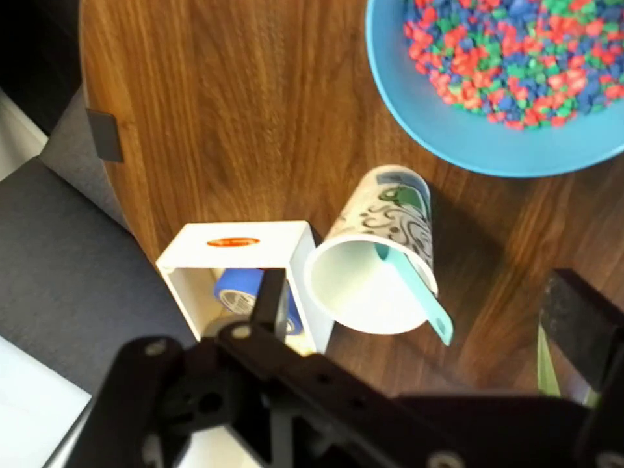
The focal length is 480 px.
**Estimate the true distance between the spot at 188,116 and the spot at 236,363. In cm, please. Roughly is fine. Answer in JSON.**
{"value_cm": 34}

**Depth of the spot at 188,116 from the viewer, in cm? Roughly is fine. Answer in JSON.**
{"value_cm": 41}

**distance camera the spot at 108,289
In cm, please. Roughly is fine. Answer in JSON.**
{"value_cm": 140}

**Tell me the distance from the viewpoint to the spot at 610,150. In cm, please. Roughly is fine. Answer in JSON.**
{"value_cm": 27}

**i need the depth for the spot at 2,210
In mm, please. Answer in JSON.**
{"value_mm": 1332}

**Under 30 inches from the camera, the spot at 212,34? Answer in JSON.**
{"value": true}

